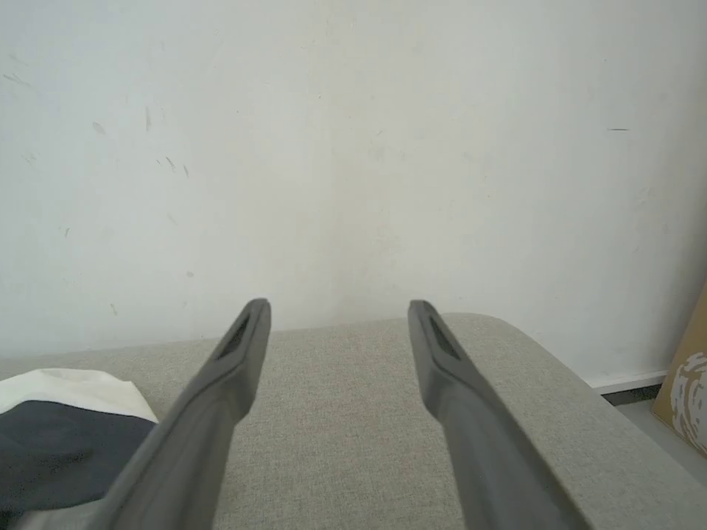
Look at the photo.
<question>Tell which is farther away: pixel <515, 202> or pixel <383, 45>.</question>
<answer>pixel <515, 202></answer>
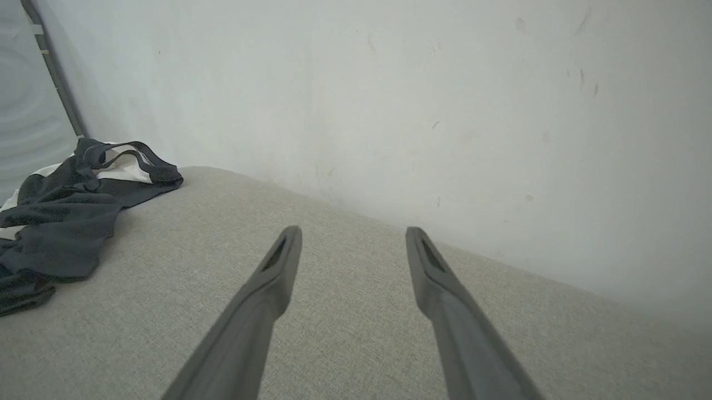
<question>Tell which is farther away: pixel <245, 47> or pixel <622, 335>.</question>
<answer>pixel <245, 47></answer>
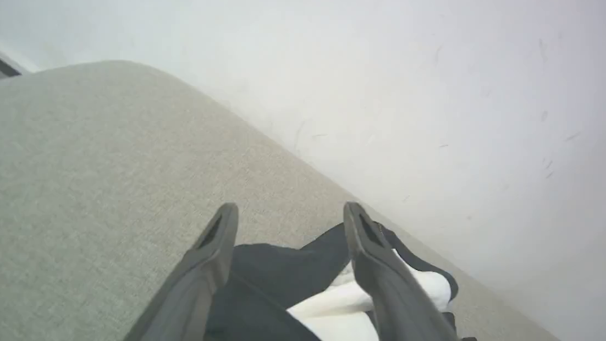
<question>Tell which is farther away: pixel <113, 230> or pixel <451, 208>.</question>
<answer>pixel <451, 208></answer>
